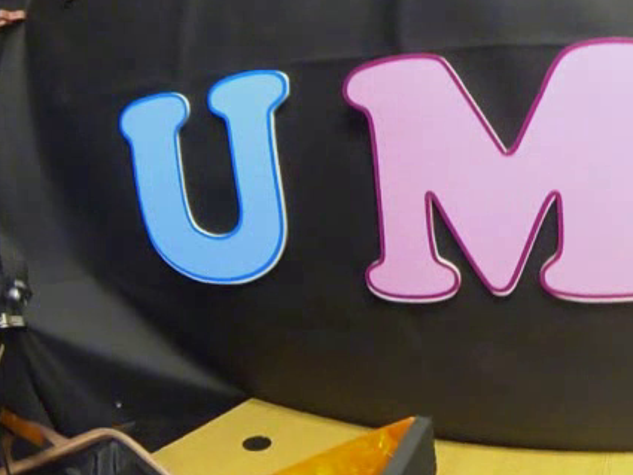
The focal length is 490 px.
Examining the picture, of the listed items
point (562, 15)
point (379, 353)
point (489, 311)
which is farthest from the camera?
point (379, 353)

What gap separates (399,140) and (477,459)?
0.526 meters

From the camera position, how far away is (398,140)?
50.9 cm

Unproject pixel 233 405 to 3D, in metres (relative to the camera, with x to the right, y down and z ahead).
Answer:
(-0.206, 0.379, 0.936)

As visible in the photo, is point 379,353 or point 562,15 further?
point 379,353

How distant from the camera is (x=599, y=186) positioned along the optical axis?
0.405 m

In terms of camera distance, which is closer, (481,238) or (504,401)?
(481,238)

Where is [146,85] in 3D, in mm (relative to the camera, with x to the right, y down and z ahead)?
(-288, -242, 676)

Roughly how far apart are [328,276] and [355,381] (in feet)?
0.618

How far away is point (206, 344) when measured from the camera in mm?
820

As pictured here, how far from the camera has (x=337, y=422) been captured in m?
0.789

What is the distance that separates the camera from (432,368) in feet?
1.909

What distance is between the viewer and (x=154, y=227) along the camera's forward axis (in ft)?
2.377

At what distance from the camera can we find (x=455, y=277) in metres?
0.517

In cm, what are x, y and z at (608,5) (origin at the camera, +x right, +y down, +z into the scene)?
(26.7, -27.4, 35.9)

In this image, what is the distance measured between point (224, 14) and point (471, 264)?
0.509 metres

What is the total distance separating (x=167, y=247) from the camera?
72.8 cm

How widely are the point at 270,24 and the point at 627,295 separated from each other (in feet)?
1.882

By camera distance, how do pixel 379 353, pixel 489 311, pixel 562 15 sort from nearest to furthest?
pixel 562 15, pixel 489 311, pixel 379 353

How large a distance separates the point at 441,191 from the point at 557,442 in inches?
16.55

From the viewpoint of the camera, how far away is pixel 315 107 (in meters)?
0.559

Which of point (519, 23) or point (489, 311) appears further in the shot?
point (489, 311)

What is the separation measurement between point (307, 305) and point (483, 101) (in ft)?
1.226
